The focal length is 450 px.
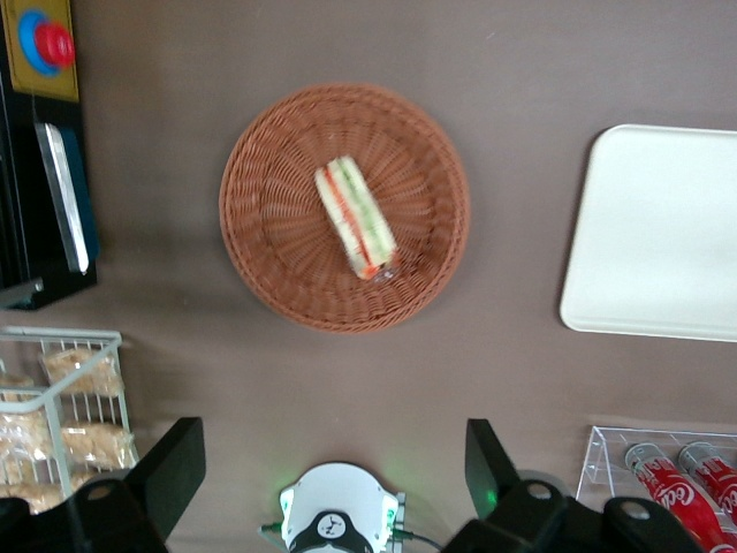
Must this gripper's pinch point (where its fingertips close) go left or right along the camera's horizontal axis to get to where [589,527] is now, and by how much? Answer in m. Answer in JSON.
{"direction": "right", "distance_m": 0.061}

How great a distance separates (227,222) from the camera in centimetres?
53.3

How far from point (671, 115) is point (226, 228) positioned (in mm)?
546

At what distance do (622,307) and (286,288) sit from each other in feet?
1.473

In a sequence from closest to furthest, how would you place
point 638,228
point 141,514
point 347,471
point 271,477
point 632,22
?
point 141,514
point 632,22
point 638,228
point 347,471
point 271,477

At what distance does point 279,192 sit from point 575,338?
0.444m

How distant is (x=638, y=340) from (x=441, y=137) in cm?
39.8

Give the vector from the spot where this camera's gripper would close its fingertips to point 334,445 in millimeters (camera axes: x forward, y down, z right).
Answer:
(527, 199, -45)

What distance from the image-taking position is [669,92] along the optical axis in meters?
0.517

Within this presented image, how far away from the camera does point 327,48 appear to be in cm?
51.8

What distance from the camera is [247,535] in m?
0.753

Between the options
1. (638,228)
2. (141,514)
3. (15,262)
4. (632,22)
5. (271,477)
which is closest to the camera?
(141,514)

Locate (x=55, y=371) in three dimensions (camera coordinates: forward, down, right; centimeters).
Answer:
(61.6, 12.3, -43.8)

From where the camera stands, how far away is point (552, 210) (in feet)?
1.852

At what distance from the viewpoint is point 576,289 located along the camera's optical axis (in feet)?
1.942

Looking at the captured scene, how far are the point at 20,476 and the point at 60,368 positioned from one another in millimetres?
143

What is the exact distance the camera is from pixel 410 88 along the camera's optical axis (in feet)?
1.731

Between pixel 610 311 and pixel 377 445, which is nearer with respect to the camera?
pixel 610 311

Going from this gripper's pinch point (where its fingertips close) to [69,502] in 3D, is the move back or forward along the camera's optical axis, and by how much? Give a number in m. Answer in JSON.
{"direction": "back", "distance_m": 0.062}

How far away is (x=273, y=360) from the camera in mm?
649

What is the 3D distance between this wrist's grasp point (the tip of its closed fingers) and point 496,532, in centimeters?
8.6

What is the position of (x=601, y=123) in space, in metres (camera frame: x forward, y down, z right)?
(0.530, -0.190, 0.275)

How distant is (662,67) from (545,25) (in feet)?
0.474

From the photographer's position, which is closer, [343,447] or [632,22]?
[632,22]

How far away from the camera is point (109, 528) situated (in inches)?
3.64

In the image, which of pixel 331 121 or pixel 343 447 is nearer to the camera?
pixel 331 121

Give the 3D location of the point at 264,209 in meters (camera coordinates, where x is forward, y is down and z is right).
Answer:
(0.567, -0.093, -0.136)
